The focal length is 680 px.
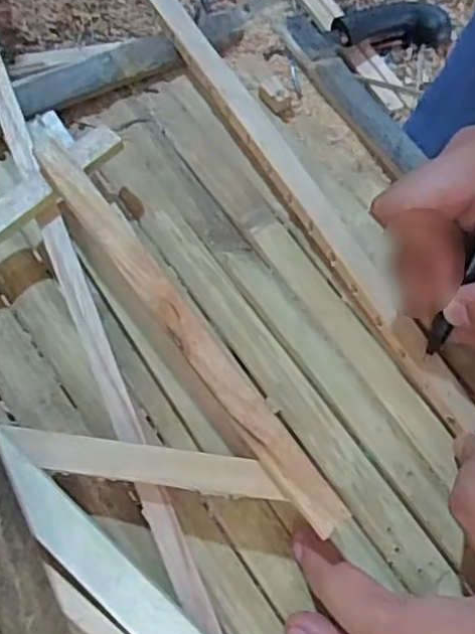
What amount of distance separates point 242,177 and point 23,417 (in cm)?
15.5

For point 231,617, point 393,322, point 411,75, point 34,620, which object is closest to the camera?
point 34,620

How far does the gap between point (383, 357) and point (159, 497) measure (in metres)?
0.12

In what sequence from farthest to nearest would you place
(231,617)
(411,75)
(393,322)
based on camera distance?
(411,75), (393,322), (231,617)

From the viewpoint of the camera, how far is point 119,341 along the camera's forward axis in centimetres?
29.5

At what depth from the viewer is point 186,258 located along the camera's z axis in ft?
1.03

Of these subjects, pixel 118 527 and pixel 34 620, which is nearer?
pixel 34 620

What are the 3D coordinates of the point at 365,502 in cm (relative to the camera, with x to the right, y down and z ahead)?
(5.3, 7.6, 27.5)

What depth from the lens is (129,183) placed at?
328 mm

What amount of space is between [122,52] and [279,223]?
4.66 inches

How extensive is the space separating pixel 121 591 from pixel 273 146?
0.687ft

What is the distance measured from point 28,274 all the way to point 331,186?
5.96 inches

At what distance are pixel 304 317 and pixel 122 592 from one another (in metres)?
0.14

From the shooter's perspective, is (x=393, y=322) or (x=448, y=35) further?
(x=448, y=35)

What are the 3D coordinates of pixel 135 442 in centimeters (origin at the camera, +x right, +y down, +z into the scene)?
(-3.9, 4.8, 25.9)

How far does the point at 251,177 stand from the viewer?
0.34m

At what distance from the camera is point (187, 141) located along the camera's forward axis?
34.4 cm

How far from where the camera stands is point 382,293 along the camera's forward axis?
0.998ft

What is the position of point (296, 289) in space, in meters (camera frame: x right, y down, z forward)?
(0.028, -0.013, 0.316)

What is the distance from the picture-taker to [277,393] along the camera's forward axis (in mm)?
292

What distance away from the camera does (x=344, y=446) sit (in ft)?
0.94

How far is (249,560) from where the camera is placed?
261 mm
